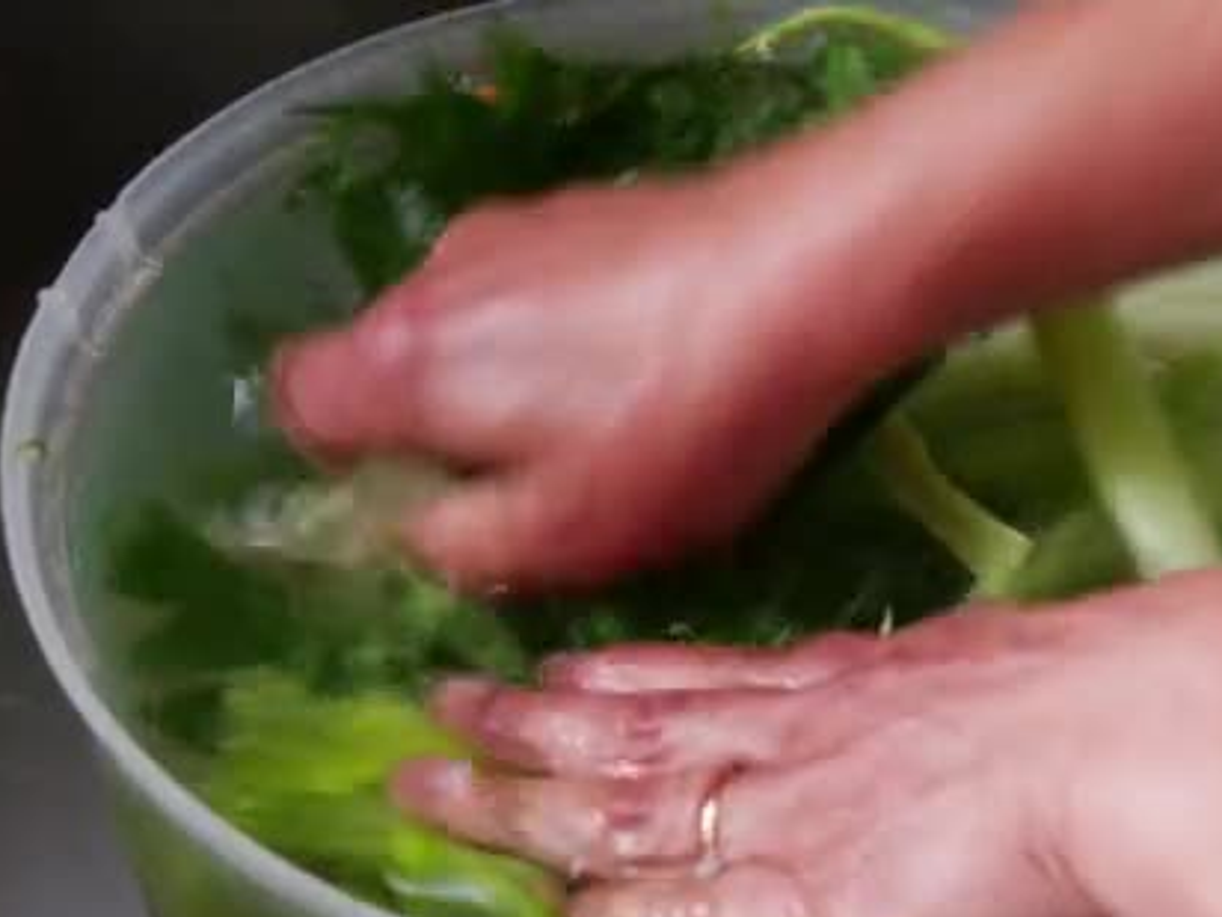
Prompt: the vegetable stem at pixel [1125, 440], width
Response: About 2 cm

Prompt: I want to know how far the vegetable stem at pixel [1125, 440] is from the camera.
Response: About 74 cm

